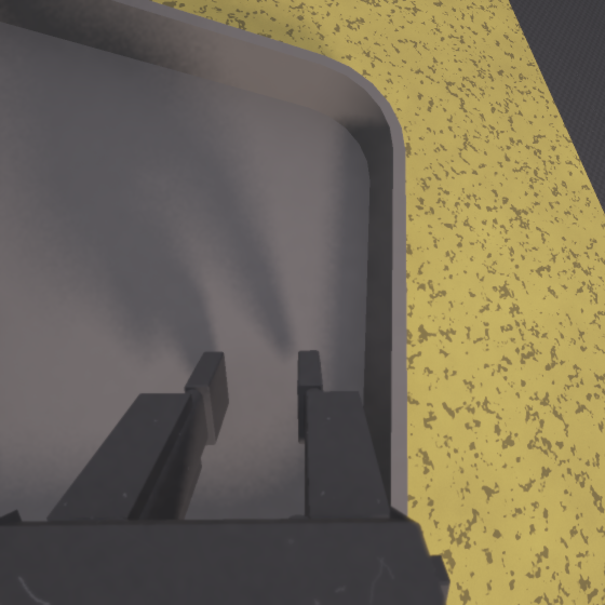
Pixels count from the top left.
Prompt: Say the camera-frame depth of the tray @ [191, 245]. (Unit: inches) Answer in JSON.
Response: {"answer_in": 6.9}

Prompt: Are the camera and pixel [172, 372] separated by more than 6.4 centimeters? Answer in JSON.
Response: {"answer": true}

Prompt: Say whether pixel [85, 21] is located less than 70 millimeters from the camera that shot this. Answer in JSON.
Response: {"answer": false}

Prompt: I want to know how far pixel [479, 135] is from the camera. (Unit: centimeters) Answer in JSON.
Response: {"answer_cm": 25.3}

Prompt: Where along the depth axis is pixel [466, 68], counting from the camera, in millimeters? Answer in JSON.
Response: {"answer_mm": 270}

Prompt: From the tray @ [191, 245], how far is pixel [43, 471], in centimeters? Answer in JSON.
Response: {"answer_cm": 11.2}

